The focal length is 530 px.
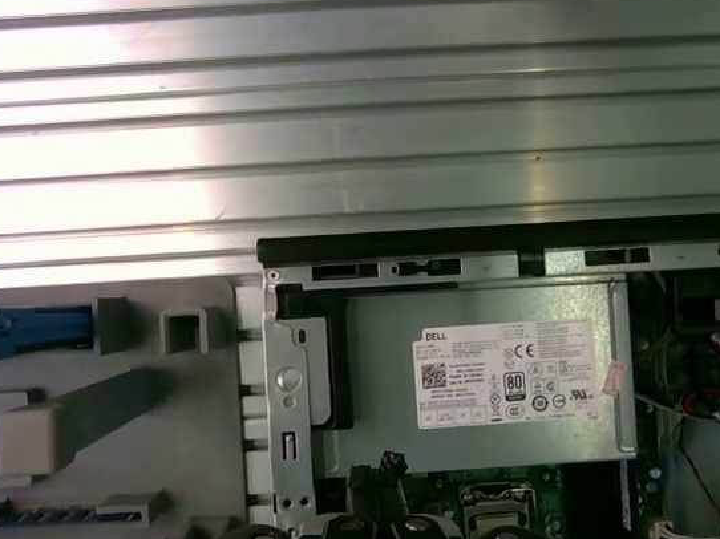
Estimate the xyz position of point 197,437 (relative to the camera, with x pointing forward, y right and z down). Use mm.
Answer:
(366, -116, 120)

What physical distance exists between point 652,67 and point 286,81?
0.269m

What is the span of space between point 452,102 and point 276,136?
5.11 inches

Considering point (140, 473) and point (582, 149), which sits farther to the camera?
point (582, 149)

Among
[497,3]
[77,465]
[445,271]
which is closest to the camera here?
[445,271]

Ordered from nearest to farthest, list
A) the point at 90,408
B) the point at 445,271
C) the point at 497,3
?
1. the point at 445,271
2. the point at 90,408
3. the point at 497,3

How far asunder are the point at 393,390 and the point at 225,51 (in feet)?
0.949

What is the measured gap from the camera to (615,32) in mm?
395

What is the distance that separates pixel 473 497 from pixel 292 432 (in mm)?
201

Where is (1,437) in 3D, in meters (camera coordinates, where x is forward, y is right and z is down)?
(0.226, -0.161, 0.075)

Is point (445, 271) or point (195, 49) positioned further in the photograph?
point (195, 49)

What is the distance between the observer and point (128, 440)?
1.192ft

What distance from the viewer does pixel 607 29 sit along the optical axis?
15.54 inches

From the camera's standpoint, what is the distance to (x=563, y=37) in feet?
1.291

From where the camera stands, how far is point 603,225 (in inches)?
8.50

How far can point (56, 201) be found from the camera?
37.5cm

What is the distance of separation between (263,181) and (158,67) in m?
0.114

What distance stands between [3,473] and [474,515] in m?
0.280

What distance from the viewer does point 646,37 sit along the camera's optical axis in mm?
395

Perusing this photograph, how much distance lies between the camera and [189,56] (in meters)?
0.383

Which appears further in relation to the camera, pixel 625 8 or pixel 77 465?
pixel 625 8

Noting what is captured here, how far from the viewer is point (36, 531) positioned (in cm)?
35.6

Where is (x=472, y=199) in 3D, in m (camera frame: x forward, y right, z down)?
(0.386, 0.081, -0.050)
